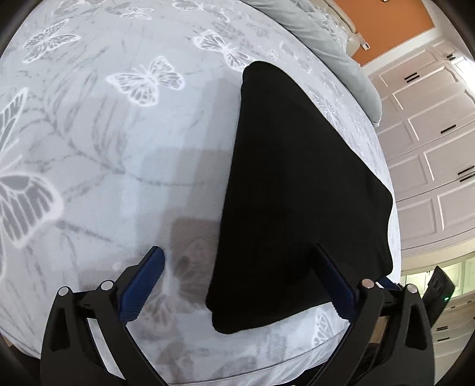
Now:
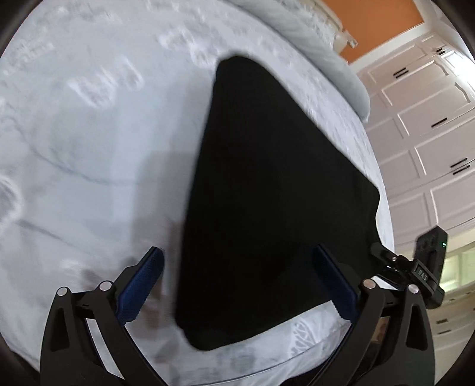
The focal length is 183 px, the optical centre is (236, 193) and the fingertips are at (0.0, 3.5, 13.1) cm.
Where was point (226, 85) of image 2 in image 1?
[253, 89]
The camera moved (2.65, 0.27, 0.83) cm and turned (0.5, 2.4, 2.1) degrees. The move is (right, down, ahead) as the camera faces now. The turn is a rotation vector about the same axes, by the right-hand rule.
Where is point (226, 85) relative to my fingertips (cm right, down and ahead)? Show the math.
In image 1: (253, 89)
Lens distortion: too large to triangulate
Estimated depth ≈ 19.0 cm
Right of the camera ≈ -1.1 cm
Down from the camera ≈ -12.7 cm
Offset = (right, down, depth) - fingertips = (-1.1, -12.7, 19.0) - (0.0, 3.5, 13.1) = (-1.1, -16.2, 5.9) cm
Would the fingertips close on that exact spot? no
